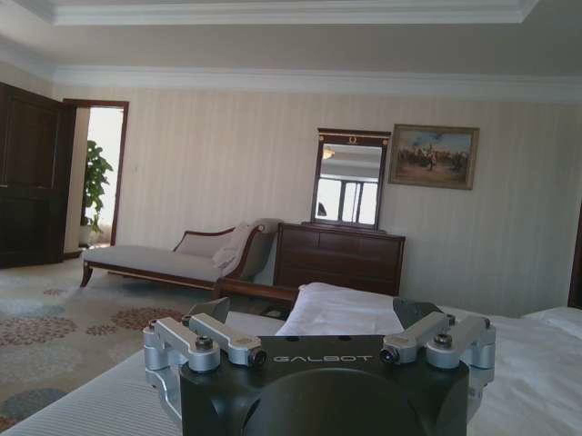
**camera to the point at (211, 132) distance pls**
Around 157.2 inches.

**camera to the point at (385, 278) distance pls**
Around 124.6 inches.

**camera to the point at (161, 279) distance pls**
Around 133.2 inches.

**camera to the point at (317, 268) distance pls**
Around 129.2 inches.

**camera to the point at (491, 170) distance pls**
Around 134.5 inches.

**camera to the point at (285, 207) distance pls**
Around 150.9 inches.

